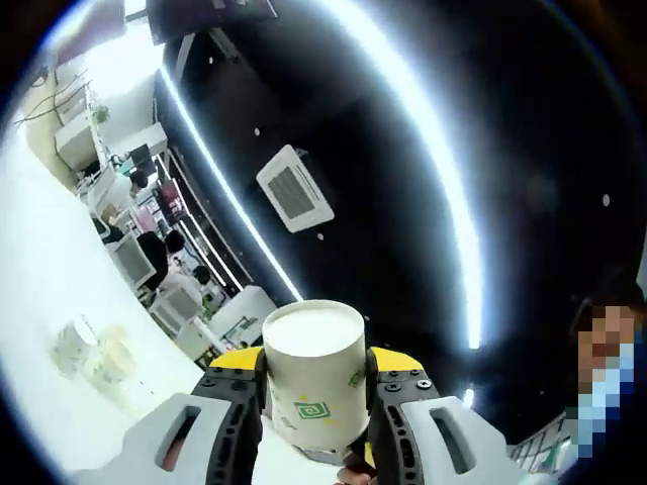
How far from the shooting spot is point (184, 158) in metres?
4.424

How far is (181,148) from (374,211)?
5242 mm

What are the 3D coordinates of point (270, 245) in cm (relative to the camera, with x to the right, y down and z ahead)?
(-90.4, -16.7, 386.5)

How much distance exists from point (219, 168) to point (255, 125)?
5.104ft

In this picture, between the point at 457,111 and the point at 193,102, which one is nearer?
the point at 457,111

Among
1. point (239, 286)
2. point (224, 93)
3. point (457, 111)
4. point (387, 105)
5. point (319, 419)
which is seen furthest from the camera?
point (239, 286)

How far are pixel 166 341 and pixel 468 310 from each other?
2658 millimetres

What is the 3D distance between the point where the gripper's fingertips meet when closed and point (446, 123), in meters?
1.669

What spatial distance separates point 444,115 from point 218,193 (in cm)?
433.7

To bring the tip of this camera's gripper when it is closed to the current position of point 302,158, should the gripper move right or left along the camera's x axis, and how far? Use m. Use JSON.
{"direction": "left", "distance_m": 0.185}

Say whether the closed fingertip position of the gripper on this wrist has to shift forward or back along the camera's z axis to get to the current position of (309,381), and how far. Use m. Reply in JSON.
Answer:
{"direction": "back", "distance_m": 0.036}

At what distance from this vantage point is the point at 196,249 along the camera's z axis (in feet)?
16.961

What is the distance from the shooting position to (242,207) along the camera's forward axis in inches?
146.28

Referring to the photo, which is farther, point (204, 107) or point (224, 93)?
point (204, 107)

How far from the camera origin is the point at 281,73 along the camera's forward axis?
62.71 inches

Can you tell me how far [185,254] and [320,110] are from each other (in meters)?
5.054

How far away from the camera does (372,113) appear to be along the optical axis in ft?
4.690

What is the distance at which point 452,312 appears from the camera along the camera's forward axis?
2.100m

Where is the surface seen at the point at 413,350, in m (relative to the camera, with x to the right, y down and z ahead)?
(1.537, 1.566, 3.010)

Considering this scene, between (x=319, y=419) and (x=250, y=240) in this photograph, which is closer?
(x=319, y=419)

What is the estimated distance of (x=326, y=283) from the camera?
3.466 metres

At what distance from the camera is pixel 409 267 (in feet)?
7.136

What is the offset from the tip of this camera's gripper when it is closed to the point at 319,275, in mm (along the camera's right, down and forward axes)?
(5, 288, 3300)

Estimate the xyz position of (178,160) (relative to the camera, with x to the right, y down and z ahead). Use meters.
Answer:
(-4.041, -2.690, 4.726)

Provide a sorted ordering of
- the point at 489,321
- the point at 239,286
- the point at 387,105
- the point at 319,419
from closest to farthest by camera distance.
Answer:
the point at 319,419, the point at 387,105, the point at 489,321, the point at 239,286

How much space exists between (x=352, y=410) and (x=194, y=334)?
2.805 meters

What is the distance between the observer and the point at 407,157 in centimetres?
149.9
